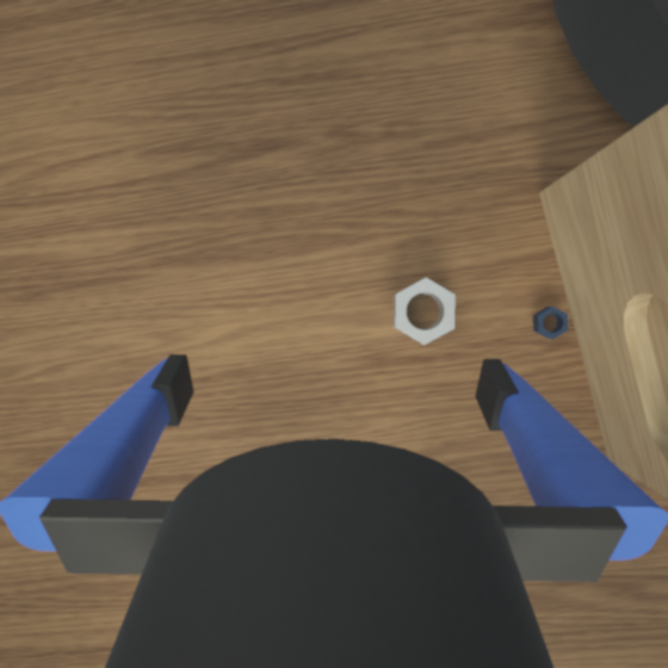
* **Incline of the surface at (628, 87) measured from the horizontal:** 11 deg
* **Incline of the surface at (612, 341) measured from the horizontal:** 90 deg
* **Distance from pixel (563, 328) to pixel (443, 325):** 5.5 cm
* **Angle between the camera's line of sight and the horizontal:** 85 deg
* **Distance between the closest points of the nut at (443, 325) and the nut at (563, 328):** 3.8 cm
